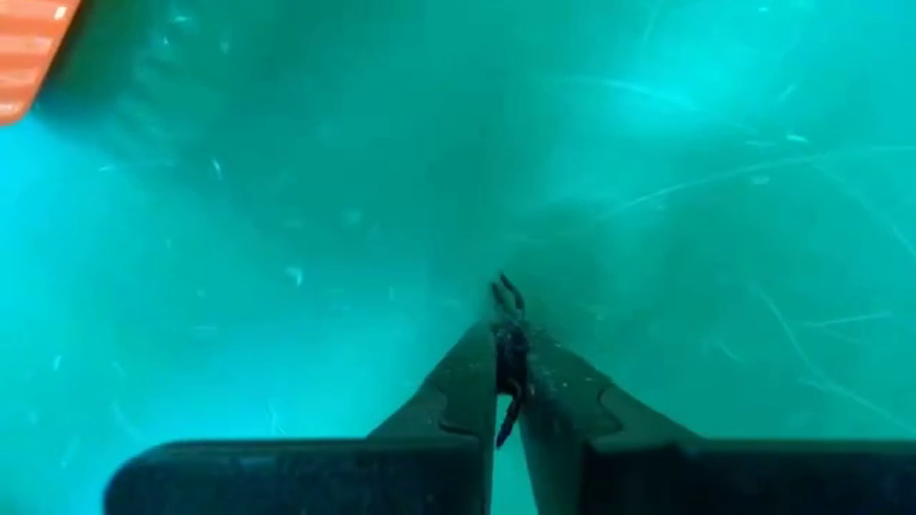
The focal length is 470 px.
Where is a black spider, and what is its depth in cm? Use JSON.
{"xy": [510, 335], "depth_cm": 9.6}
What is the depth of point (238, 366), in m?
0.105
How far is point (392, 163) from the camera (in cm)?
8.8
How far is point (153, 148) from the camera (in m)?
0.090
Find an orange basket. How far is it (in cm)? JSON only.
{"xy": [36, 45], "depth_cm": 8.3}
